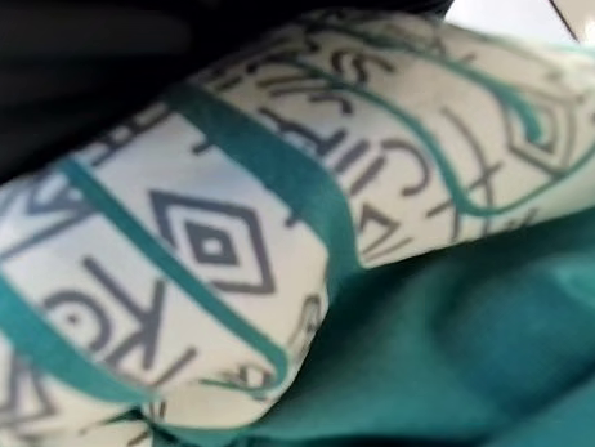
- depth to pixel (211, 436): 0.063 m.
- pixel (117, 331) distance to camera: 0.049 m.
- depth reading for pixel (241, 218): 0.062 m.
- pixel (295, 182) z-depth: 0.066 m.
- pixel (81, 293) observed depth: 0.047 m.
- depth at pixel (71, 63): 0.061 m.
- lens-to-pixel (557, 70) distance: 0.065 m.
